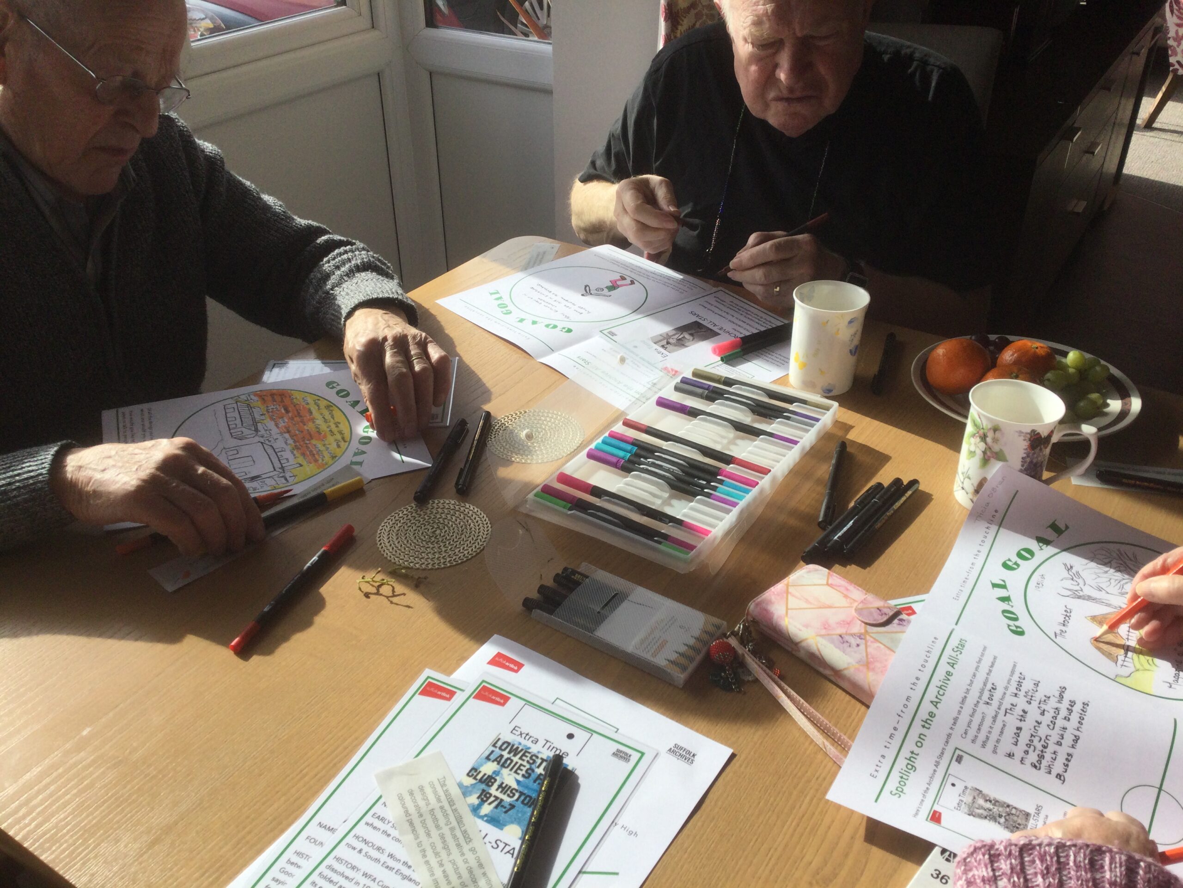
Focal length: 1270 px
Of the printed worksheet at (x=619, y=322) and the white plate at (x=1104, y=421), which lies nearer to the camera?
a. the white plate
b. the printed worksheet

a

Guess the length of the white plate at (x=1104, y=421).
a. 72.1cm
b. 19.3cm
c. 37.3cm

b

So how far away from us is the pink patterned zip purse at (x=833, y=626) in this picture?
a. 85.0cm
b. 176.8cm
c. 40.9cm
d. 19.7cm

a

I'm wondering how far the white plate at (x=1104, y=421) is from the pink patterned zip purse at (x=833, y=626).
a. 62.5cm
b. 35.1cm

b

